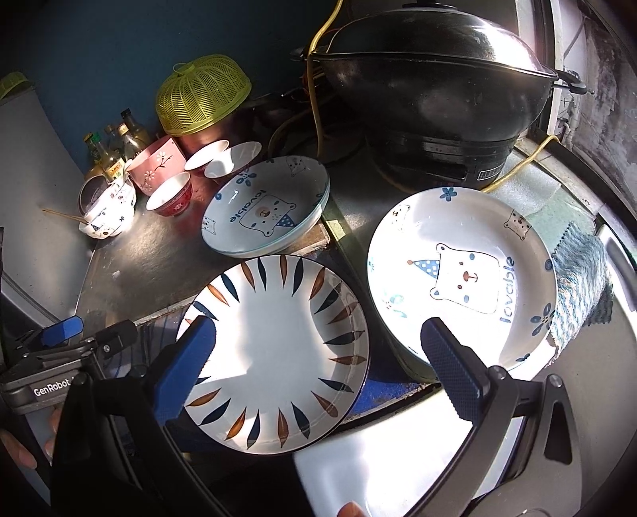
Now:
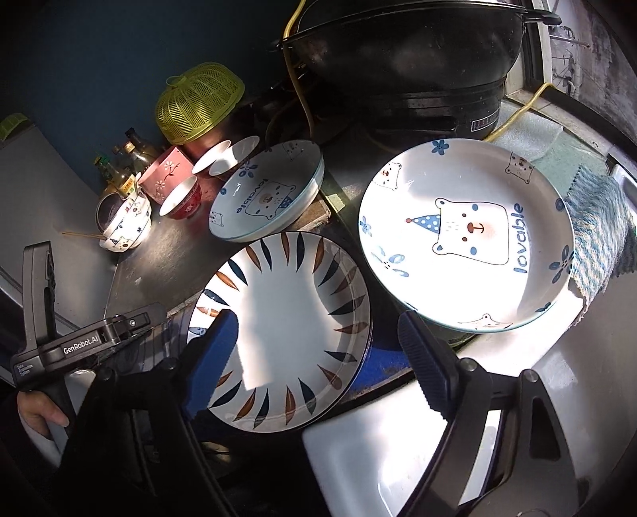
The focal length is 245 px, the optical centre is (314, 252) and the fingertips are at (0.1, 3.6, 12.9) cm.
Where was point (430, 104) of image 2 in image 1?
[447, 151]
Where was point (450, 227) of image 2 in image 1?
[448, 273]
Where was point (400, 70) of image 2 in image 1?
[429, 115]
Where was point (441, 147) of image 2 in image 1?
[449, 194]
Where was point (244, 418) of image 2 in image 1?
[235, 438]
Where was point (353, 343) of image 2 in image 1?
[353, 374]
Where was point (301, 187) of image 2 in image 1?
[303, 208]
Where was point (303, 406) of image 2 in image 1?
[297, 431]
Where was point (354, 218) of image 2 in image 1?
[357, 251]
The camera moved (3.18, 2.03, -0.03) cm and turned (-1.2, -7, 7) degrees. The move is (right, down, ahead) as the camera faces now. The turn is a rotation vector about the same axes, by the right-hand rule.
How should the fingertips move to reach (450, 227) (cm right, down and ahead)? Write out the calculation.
Same point in image 1: (448, 273)
Lens distortion: large, but it mostly cancels out here
Without the rotation = (448, 273) rotated by (1.2, 7, -7) degrees = (491, 250)
Shift in x = 491 - 450 = 41 px
Pixels from centre = 491 - 314 = 177 px
Depth = (focal length · move right - pixels from centre · move ahead) / shift = (245 · 3.18 - 177 · (-0.03)) / 41 = (779.1 - (-5.31)) / 41 = 784.41 / 41 = 19.1 cm
Right of the camera ≈ 12.0 cm
Down from the camera ≈ -2.2 cm
Offset = (right, down, depth) - fingertips = (12.0, -2.2, 19.1) - (0.1, 3.6, 12.9) = (11.9, -5.8, 6.2) cm
Between the fingers? no
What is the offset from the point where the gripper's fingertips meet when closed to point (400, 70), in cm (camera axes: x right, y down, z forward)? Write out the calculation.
Same point in image 1: (429, 115)
Lens distortion: large, but it mostly cancels out here
Without the rotation = (429, 115) rotated by (1.2, 7, -7) degrees = (450, 83)
Shift in x = 450 - 400 = 50 px
Pixels from centre = 450 - 314 = 136 px
Depth = (focal length · move right - pixels from centre · move ahead) / shift = (245 · 3.18 - 136 · (-0.03)) / 50 = (779.1 - (-4.08)) / 50 = 783.18 / 50 = 15.7 cm
Right of the camera ≈ 7.4 cm
Down from the camera ≈ -15.6 cm
Offset = (right, down, depth) - fingertips = (7.4, -15.6, 15.7) - (0.1, 3.6, 12.9) = (7.3, -19.2, 2.8) cm
Between the fingers? no
